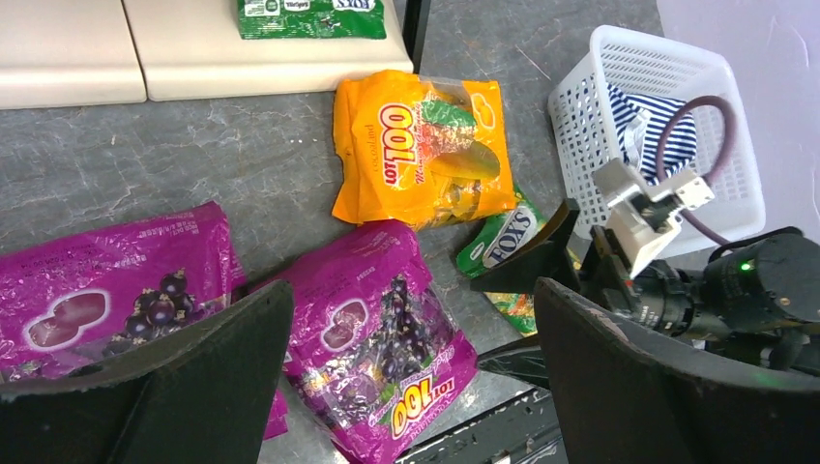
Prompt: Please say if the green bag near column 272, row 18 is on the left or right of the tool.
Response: left

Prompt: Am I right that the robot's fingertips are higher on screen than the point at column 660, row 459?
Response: yes

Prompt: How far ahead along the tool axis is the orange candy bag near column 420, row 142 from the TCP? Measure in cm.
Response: 20.7

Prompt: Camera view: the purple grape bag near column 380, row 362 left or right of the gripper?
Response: left

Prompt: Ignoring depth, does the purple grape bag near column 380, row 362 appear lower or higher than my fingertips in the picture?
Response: lower

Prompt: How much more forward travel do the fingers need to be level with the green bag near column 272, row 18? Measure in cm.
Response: 26.7

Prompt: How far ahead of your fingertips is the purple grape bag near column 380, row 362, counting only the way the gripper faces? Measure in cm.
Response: 3.9

